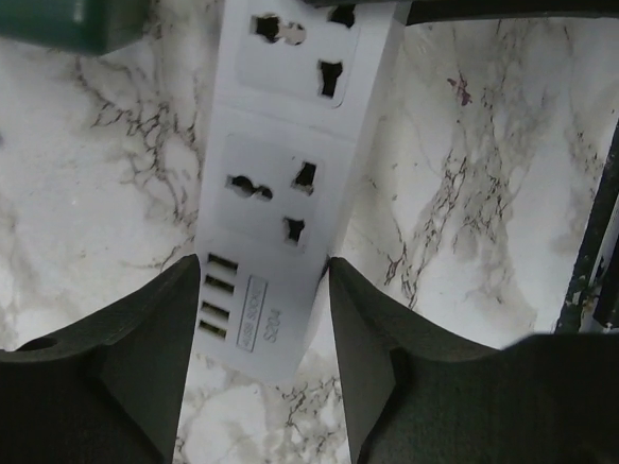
The side of the gripper that the white power strip at <302, 86> is on is the right.
The Euclidean distance from the gripper fingertips to the green plug adapter at <70, 2> is 9.6 cm.
The white power strip at <302, 86> lies ahead of the gripper tips, along the gripper axis, by 2.3 cm.
